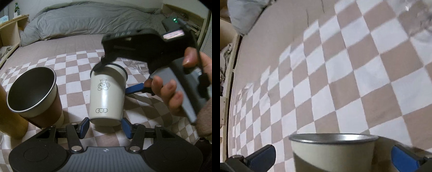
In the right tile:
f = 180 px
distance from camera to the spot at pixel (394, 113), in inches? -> 6.7 in
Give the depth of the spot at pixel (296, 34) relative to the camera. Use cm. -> 53.7 cm
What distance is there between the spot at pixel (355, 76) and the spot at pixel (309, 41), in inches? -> 5.2 in
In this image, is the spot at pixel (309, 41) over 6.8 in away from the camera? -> yes
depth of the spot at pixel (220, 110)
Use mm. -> 677 mm
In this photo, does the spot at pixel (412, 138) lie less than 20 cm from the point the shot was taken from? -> yes
